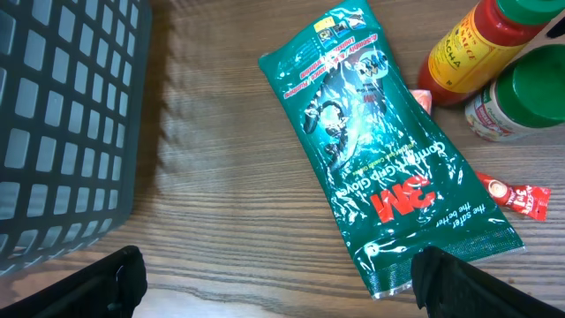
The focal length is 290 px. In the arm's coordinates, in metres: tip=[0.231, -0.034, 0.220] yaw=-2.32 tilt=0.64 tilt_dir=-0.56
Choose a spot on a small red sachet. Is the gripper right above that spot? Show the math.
Small red sachet: at (523, 198)
Spot straight below the gripper: (311, 225)
Error right in the picture ≈ 0.212 m
Error up in the picture ≈ 0.031 m
Picture right, in the arm's axes = (cos(yaw), sin(yaw)) = (cos(-2.32), sin(-2.32)) = (-0.681, -0.732)
Picture up, in the arm's axes = (-sin(yaw), cos(yaw)) = (0.732, -0.681)
Move = error right × picture right + error up × picture up = 0.212 × (-0.681, -0.732) + 0.031 × (0.732, -0.681) = (-0.122, -0.176) m
Target = tip + move = (0.231, -0.034) + (-0.122, -0.176) = (0.109, -0.210) m
Distance to move = √((-0.122)² + (-0.176)²) = 0.214 m
Lined up (within 0.02 m)? 0.214 ≥ 0.02, so no
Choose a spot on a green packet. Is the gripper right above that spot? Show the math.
Green packet: at (410, 201)
Spot straight below the gripper: (311, 225)
Error right in the picture ≈ 0.096 m
Error up in the picture ≈ 0.026 m
Picture right, in the arm's axes = (cos(yaw), sin(yaw)) = (cos(-2.32), sin(-2.32)) = (-0.681, -0.732)
Picture up, in the arm's axes = (-sin(yaw), cos(yaw)) = (0.732, -0.681)
Move = error right × picture right + error up × picture up = 0.096 × (-0.681, -0.732) + 0.026 × (0.732, -0.681) = (-0.046, -0.088) m
Target = tip + move = (0.231, -0.034) + (-0.046, -0.088) = (0.185, -0.122) m
Distance to move = √((-0.046)² + (-0.088)²) = 0.099 m
Lined up (within 0.02 m)? 0.099 ≥ 0.02, so no
